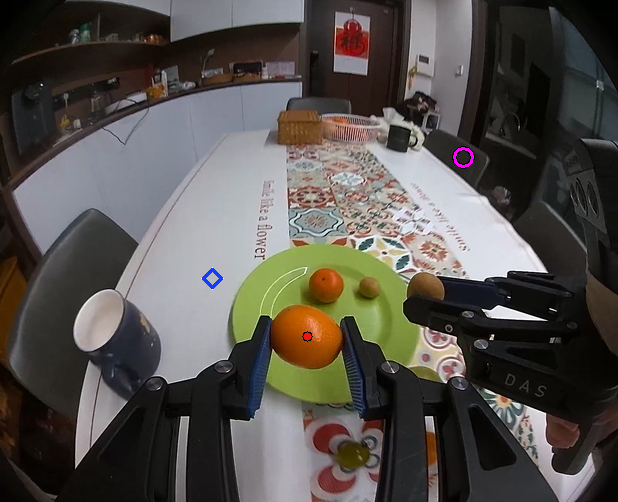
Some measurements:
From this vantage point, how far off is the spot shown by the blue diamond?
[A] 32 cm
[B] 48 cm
[A] 32 cm
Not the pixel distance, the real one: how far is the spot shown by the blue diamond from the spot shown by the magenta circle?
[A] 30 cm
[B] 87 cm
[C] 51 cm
[B] 87 cm
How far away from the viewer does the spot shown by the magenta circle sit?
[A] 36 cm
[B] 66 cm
[B] 66 cm
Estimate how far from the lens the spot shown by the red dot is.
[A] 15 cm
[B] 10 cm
[B] 10 cm
